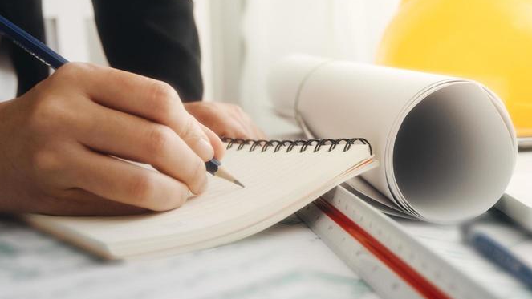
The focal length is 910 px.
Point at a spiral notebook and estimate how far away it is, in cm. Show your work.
Position in the image: (223, 200)
Edges: (56, 237), (370, 152)
Span in the image = sqrt((370 - 56)**2 + (237 - 152)**2) = 325 px
Real span ~ 14.8 cm
Depth = focal length * real span / span in the image = 910 * 14.8 / 325 = 41.4 cm
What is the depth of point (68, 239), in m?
0.397
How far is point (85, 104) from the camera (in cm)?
40.6
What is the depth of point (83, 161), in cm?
39.9
